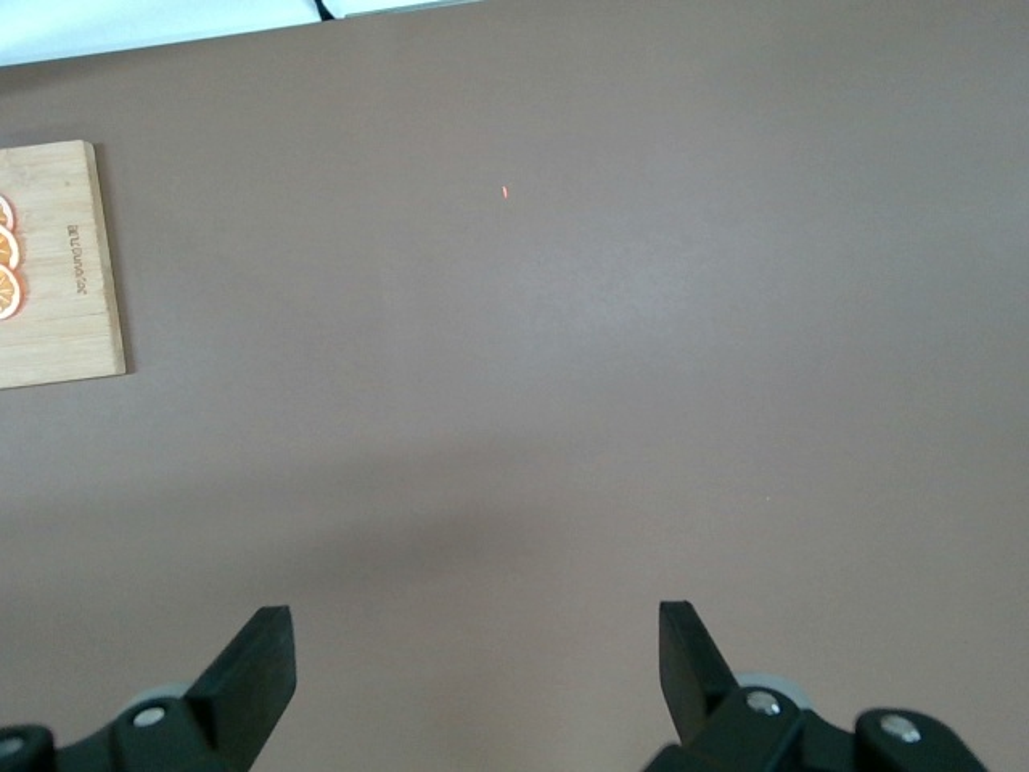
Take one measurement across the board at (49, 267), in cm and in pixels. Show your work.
Real size: about 23.6 cm
Opposite edges: (36, 147), (63, 380)
Size in pixels = sqrt((63 - 36)^2 + (380 - 147)^2) = 235 px
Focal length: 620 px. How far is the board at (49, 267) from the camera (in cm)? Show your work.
Distance = focal length * real size / size in pixels = 620 * 23.6 / 235 = 62.3 cm
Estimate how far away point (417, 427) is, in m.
0.645
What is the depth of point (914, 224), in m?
0.621
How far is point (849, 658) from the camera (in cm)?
64.8
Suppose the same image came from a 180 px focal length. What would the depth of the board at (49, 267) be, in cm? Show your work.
Distance = focal length * real size / size in pixels = 180 * 23.6 / 235 = 18.1 cm
